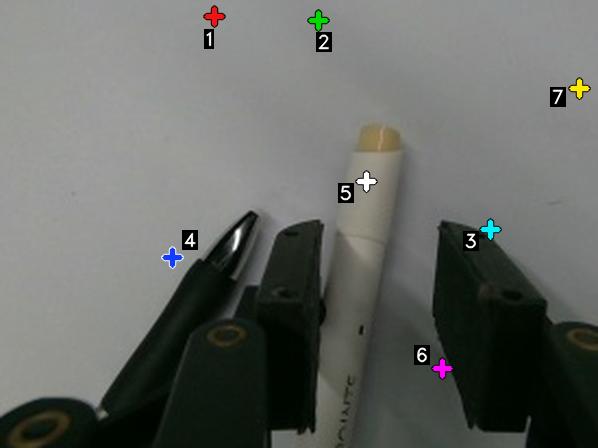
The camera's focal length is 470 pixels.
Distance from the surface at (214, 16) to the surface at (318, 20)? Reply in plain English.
Going straight from the surface at (318, 20) to the surface at (214, 16) covers 3.0 cm.

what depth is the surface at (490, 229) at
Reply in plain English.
The camera sees the surface at (490, 229) at a depth of 11.7 cm.

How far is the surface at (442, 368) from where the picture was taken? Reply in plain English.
The distance from the camera to the surface at (442, 368) is 11.1 cm.

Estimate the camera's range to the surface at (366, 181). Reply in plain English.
Looking through the camera, the surface at (366, 181) is about 10.5 cm away.

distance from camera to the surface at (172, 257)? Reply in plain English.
The image puts the surface at (172, 257) at a depth of 12.3 cm.

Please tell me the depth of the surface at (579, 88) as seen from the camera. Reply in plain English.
The surface at (579, 88) is at a depth of 12.3 cm.

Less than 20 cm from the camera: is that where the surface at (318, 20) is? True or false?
True

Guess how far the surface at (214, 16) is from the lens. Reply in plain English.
The surface at (214, 16) has a depth from the camera of 13.7 cm.

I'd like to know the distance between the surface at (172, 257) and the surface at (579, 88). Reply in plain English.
The vector from the surface at (172, 257) to the surface at (579, 88) has a length of 11.7 cm.

